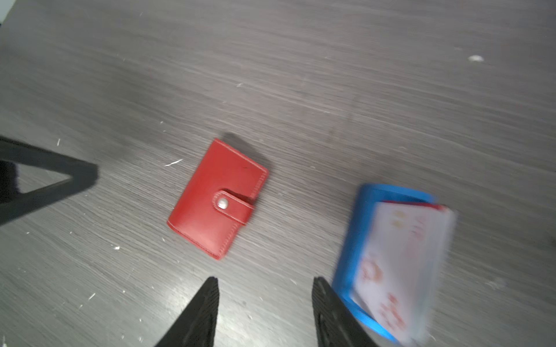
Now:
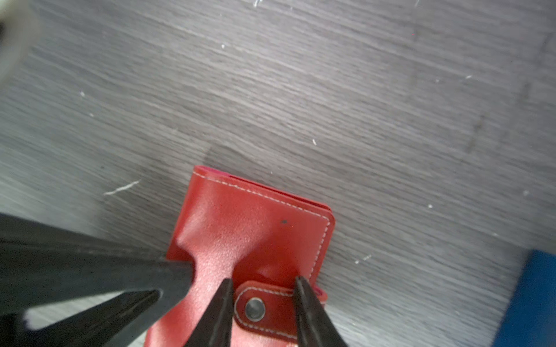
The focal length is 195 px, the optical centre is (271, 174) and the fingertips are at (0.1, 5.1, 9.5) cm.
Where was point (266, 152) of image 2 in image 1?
[240, 144]
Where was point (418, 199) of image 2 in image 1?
[306, 164]
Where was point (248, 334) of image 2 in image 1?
[218, 214]
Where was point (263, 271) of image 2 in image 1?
[230, 187]
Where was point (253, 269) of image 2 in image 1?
[226, 186]
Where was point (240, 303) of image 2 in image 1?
[217, 199]
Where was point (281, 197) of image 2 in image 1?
[245, 157]
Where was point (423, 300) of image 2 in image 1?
[311, 212]
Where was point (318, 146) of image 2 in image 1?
[263, 142]
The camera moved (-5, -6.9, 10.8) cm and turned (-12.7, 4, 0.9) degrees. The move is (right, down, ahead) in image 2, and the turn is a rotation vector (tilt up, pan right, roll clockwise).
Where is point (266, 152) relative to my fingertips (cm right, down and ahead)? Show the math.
Same point in image 1: (240, 144)
Lens distortion: small
Without the rotation = (240, 144) rotated by (12.7, -4, -0.9) degrees = (223, 97)
Parallax in y = 97 - 152 = -55 px
Pixels from centre = 97 - 174 = -77 px
Depth = (focal length * move down - pixels from centre * move ahead) / parallax = (195 * (-6.9) - (-77) * 10.8) / (-55) = (-1345.5 - (-831.6)) / (-55) = -513.9 / (-55) = 9.3 cm
Right of the camera = (x - centre x) * depth / focal length = (266 - 271) * 9.3 / 195 = -0.2 cm
Down from the camera = (y - centre y) * depth / focal length = (152 - 174) * 9.3 / 195 = -1.0 cm
From the fingertips = (right, down, depth) - fingertips = (-0.2, -1.0, 9.3) - (0.1, 5.1, 9.5) = (-0.3, -6.1, -0.2) cm
Would closing now pinch that exact spot? no
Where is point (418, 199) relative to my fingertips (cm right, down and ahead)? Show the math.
Same point in image 1: (306, 164)
Lens distortion: small
Without the rotation = (306, 164) rotated by (12.7, -4, -0.9) degrees = (293, 119)
Parallax in x = 293 - 418 = -125 px
Pixels from centre = 293 - 271 = 22 px
Depth = (focal length * move right - pixels from centre * move ahead) / parallax = (195 * (-5) - 22 * 10.8) / (-125) = (-975 - 237.6) / (-125) = -1212.6 / (-125) = 9.7 cm
Right of the camera = (x - centre x) * depth / focal length = (418 - 271) * 9.7 / 195 = 7.3 cm
Down from the camera = (y - centre y) * depth / focal length = (199 - 174) * 9.7 / 195 = 1.2 cm
From the fingertips = (right, down, depth) - fingertips = (7.3, 1.2, 9.7) - (0.1, 5.1, 9.5) = (7.2, -3.9, 0.2) cm
Would closing now pinch that exact spot? no
